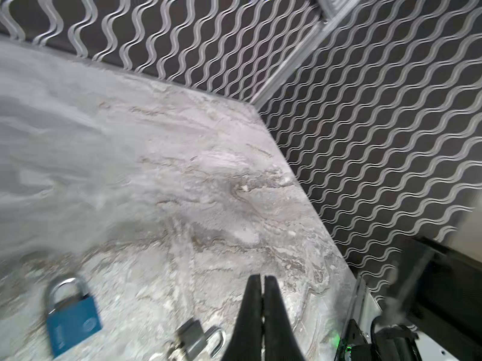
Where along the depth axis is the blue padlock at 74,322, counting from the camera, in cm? About 20 cm.
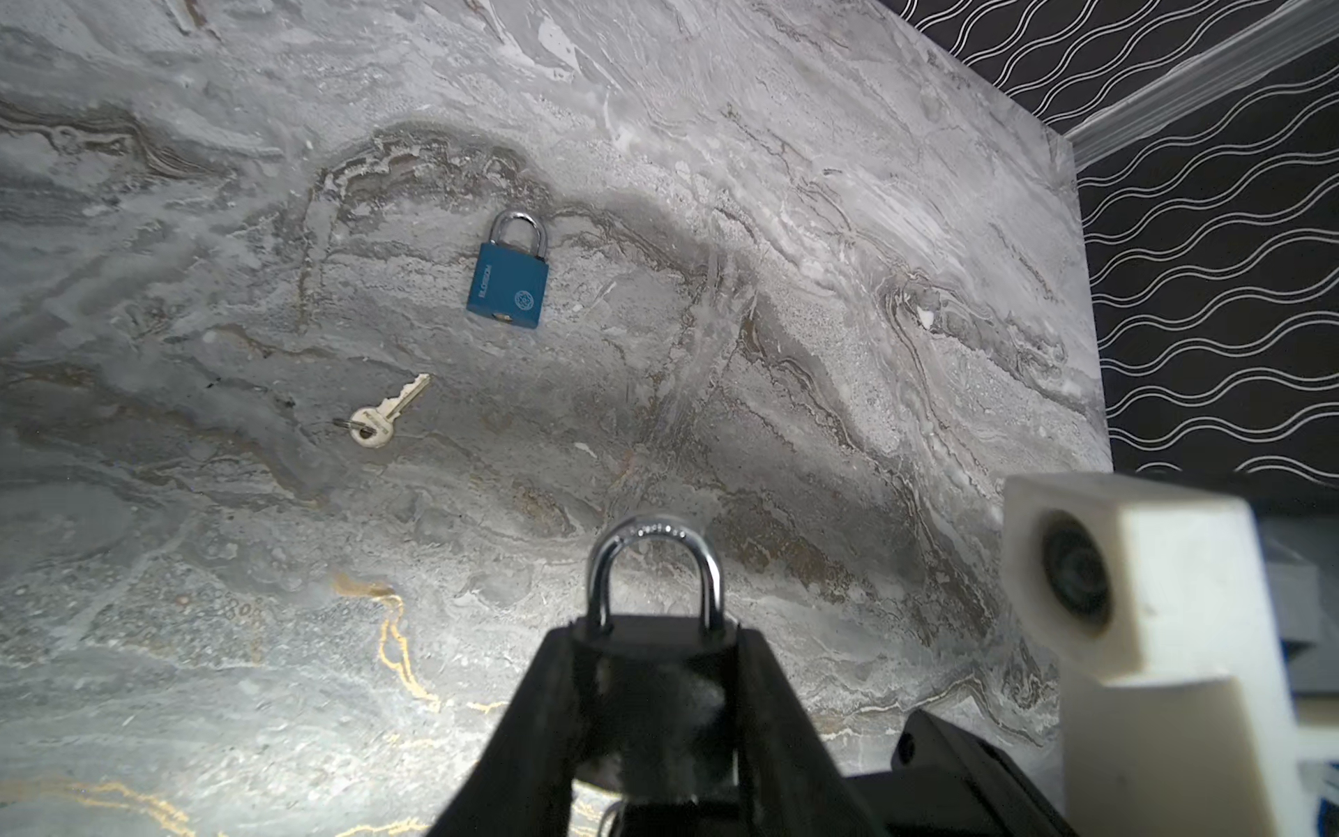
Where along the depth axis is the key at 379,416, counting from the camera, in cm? About 23 cm.
